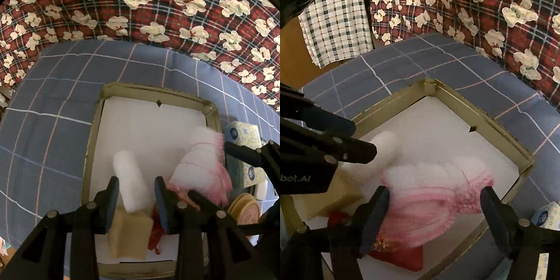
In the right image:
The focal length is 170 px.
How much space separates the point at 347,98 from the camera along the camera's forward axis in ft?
0.98

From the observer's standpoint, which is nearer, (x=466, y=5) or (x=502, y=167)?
(x=502, y=167)

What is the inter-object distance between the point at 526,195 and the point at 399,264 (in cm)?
18.5

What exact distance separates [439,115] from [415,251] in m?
0.19

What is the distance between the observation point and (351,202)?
0.17 metres

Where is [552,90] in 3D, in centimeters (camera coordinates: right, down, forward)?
(27.4, -10.7, 25.1)

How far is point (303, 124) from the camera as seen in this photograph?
273mm

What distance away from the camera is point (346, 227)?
70mm

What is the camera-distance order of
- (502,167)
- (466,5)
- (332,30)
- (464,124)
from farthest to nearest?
(332,30) → (466,5) → (464,124) → (502,167)

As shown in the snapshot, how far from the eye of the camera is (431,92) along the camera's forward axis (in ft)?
0.87

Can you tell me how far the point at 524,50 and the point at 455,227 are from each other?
13.72 inches

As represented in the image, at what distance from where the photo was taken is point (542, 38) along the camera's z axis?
0.645 feet

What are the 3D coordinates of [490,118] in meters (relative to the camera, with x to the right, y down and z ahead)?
(0.091, -0.028, 0.197)

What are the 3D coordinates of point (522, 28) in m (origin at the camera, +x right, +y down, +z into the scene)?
(0.193, -0.225, 0.220)

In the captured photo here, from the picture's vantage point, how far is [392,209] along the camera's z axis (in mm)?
118

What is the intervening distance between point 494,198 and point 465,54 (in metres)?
0.39

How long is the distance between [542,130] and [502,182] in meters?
0.15

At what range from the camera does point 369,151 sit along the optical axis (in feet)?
0.43

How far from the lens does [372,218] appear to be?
8.3 cm

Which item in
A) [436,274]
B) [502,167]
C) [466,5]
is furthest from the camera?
[466,5]

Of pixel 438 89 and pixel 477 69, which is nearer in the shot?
pixel 438 89

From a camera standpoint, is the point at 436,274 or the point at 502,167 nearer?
the point at 436,274

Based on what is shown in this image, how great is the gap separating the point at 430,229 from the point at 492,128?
15.0 cm
